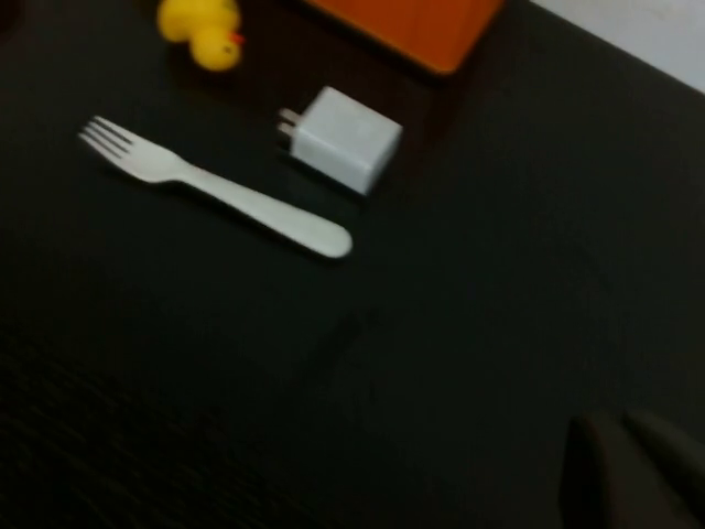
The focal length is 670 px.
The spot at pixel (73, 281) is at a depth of 35 cm.
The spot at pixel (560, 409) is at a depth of 37 cm.
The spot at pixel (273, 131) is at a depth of 43 cm.
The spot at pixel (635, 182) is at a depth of 47 cm.
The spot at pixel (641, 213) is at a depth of 46 cm.
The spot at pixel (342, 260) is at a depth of 39 cm.
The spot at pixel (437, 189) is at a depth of 43 cm.
